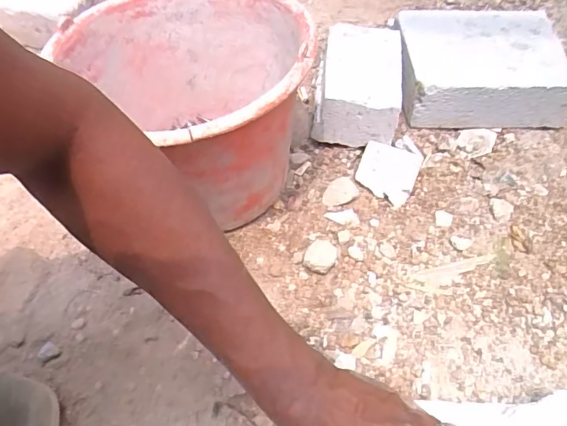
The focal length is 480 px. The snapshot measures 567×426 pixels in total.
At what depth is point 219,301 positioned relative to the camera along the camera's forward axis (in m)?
0.31

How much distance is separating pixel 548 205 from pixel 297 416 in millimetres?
443

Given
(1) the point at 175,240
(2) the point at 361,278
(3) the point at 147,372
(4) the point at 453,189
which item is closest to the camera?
(1) the point at 175,240

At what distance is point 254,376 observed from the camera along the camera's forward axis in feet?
1.05

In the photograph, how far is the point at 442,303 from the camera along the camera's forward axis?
20.37 inches

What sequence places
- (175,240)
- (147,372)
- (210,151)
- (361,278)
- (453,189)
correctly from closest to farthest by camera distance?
(175,240), (210,151), (147,372), (361,278), (453,189)

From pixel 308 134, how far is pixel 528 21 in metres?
0.36

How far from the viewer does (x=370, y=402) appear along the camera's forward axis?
32.4cm

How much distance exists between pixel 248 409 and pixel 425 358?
18.5 centimetres

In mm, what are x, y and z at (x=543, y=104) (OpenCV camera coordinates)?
(343, -143, 627)

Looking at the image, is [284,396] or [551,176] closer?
[284,396]

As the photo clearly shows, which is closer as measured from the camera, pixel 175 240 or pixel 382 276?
pixel 175 240

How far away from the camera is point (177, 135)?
397 millimetres

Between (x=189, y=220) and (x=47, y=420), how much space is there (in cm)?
25.0

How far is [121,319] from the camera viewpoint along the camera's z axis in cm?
50.7

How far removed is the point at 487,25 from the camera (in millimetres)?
681

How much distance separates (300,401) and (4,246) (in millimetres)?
438

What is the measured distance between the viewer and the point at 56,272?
1.808 feet

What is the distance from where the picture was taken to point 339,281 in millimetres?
538

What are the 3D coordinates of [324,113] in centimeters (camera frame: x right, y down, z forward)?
(5.3, -12.9, 61.5)

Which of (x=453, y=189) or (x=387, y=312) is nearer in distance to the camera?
(x=387, y=312)

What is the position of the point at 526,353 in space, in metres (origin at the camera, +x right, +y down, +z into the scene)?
(0.245, 0.142, 0.482)

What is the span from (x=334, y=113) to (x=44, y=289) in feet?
1.32
